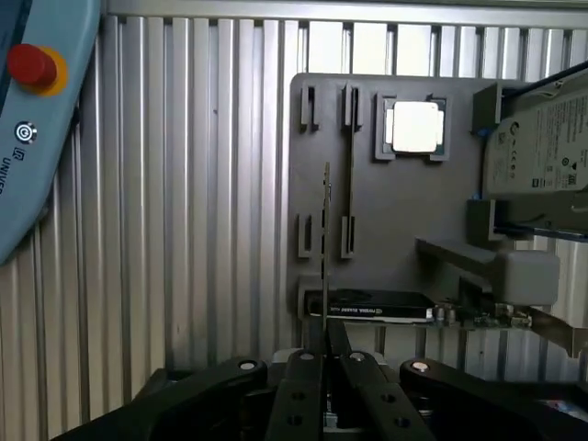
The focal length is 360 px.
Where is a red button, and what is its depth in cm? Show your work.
Location: (31, 68)
Endpoints: (32, 45), (32, 85)
Size in pixels = 85 - 45 = 40 px
Physical size ≈ 2.8 cm
Depth = focal length * physical size / size in pixels = 360 * 2.8 / 40 = 25.2 cm
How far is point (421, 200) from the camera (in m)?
0.324
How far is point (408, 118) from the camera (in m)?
0.304
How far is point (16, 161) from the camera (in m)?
0.284
